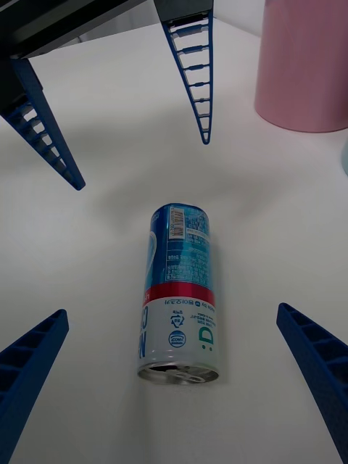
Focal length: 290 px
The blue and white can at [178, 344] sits 16.7 cm from the camera.
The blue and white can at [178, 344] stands 5.1 cm high.
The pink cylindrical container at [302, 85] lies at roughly 33.4 cm from the camera.
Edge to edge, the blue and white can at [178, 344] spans 4.8 cm.
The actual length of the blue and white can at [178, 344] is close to 13.4 cm.
